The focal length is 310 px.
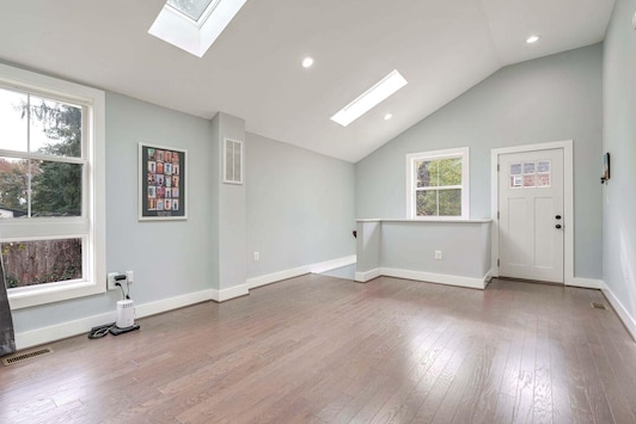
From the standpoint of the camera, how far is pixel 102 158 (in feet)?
9.05

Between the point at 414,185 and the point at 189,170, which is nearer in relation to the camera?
the point at 189,170

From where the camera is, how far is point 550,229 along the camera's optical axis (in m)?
4.93

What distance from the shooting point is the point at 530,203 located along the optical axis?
506 centimetres

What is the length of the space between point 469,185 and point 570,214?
1383 millimetres

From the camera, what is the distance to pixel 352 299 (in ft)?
12.8

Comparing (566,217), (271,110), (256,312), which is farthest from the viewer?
(566,217)

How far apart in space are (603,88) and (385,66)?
10.0 ft

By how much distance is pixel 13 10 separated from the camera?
193 centimetres

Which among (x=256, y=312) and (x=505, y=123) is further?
(x=505, y=123)

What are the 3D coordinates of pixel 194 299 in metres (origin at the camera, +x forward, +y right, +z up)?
(3.56, -1.48, -1.04)

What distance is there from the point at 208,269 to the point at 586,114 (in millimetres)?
5646

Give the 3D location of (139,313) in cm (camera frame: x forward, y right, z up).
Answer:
(305, -185, -105)

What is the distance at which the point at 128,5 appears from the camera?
2.20 m

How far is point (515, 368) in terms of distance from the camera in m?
2.27

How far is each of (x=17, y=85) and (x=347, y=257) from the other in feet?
18.7

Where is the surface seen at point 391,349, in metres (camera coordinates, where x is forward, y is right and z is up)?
(2.53, 0.57, -1.09)

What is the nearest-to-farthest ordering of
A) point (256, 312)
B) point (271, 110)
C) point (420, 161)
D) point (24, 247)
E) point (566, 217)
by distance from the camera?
point (24, 247) < point (256, 312) < point (271, 110) < point (566, 217) < point (420, 161)

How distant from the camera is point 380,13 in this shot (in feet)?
10.5

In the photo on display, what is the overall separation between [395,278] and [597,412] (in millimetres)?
3220

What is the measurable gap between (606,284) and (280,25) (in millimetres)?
4991

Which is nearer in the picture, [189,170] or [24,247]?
[24,247]

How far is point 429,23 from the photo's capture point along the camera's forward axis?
3628 mm
